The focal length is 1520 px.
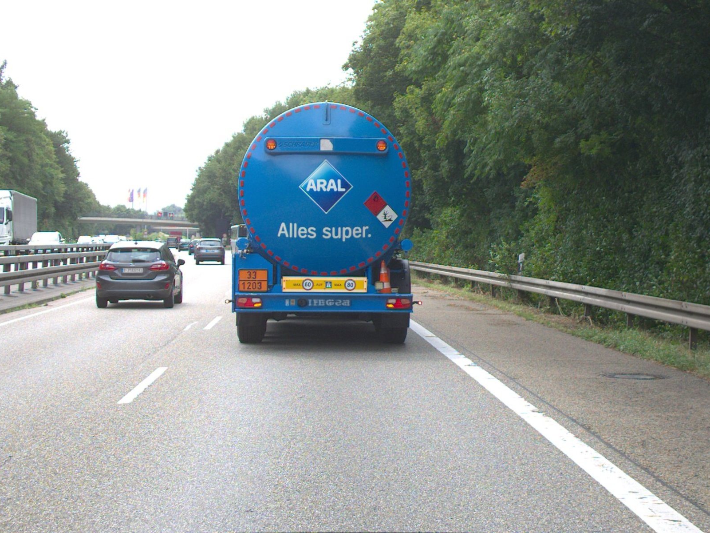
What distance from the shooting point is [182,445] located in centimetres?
1124

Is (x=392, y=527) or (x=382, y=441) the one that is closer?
(x=392, y=527)

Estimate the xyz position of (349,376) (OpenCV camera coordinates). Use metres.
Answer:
(-0.07, 1.23, 17.16)

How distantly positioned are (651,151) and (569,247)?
6.56 m

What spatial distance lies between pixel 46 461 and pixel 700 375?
30.5 ft

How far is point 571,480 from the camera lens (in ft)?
32.3

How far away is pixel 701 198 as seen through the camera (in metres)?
27.3

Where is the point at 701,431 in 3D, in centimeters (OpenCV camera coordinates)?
(284, 134, 1246)

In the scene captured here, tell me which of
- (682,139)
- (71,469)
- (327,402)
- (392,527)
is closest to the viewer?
(392,527)

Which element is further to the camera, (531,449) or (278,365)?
(278,365)

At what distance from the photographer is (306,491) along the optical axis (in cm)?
932

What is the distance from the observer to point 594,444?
1158 cm

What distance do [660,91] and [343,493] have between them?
63.1 ft

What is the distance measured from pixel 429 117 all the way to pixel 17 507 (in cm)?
4941

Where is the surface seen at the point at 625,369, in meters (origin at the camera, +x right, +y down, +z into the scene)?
(3.21, 1.22, 18.12)

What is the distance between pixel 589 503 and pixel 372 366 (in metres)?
10.2

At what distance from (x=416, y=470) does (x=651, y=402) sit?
504cm

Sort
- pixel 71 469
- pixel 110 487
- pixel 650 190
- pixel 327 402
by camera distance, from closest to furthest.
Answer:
pixel 110 487 < pixel 71 469 < pixel 327 402 < pixel 650 190

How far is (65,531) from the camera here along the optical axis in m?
7.94

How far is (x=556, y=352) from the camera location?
20720mm

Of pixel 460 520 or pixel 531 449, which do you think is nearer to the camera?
pixel 460 520

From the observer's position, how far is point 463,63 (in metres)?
37.7

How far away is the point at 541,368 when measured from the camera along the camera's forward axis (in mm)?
18150
